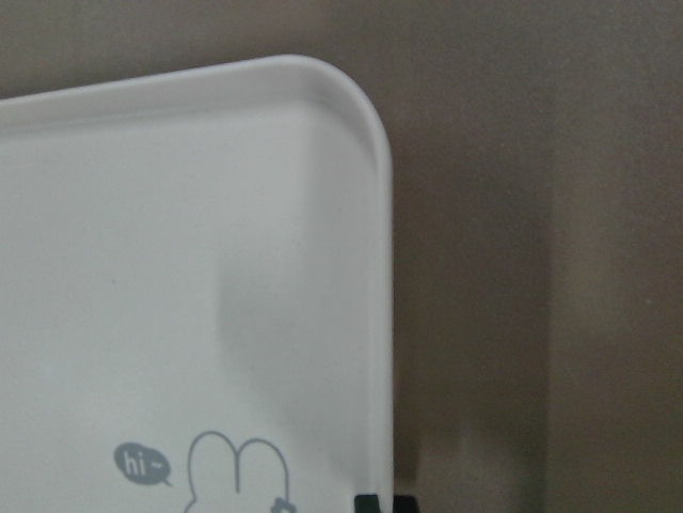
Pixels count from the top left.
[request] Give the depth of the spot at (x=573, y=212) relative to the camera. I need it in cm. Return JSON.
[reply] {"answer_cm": 14.5}
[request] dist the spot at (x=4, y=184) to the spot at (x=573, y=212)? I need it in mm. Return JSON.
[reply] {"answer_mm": 238}
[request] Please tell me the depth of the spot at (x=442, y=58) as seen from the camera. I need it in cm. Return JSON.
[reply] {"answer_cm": 15.7}
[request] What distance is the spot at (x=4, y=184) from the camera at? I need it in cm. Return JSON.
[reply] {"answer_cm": 22.6}
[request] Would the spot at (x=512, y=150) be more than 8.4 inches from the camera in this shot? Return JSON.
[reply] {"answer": false}
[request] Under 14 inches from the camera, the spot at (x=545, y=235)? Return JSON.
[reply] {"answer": true}
